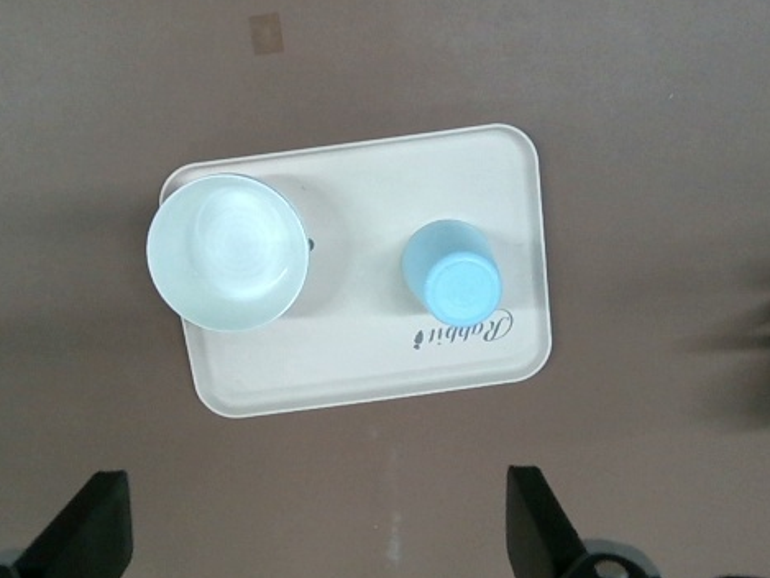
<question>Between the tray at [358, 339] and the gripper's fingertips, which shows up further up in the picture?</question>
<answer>In the picture, the tray at [358, 339] appears further up.</answer>
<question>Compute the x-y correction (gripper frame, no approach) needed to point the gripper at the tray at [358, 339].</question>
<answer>The alignment correction needed for the tray at [358, 339] in gripper coordinates is 0.7 centimeters right and 5.8 centimeters down.</answer>
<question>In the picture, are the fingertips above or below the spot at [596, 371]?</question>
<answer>In the picture, the fingertips are below the spot at [596, 371].</answer>
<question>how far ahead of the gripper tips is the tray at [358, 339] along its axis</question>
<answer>The forward distance from the fingertips along the gripper's axis to the tray at [358, 339] is 38.2 centimeters.</answer>
